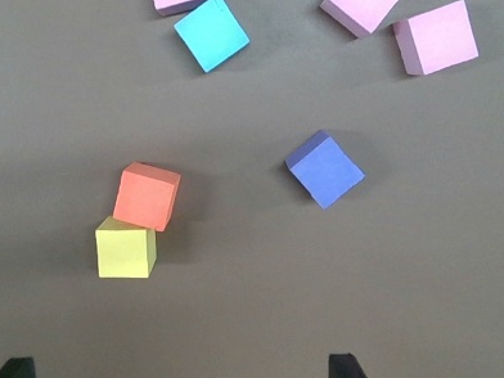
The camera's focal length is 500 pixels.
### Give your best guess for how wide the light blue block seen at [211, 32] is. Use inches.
approx. 2.2 inches

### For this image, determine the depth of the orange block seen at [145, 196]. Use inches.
approx. 22.6 inches

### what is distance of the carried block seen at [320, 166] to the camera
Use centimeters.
approx. 55.2 centimeters

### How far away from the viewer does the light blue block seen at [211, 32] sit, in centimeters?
approx. 52.9 centimeters

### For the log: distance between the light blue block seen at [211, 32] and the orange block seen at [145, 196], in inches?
approx. 7.7 inches

